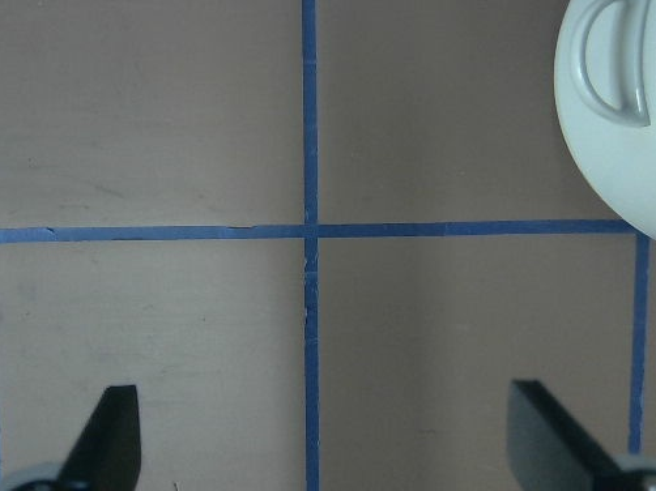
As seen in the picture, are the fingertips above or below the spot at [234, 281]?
below

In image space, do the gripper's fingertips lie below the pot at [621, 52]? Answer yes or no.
yes

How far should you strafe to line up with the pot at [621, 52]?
17.1cm right

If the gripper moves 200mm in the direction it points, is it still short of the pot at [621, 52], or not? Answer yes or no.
no

